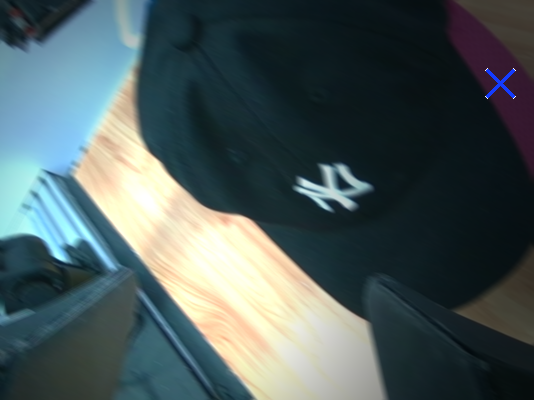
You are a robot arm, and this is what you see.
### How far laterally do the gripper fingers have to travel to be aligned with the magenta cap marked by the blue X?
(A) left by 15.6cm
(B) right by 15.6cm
B

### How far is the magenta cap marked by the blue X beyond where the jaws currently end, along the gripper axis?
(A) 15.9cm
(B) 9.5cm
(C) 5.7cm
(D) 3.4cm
A

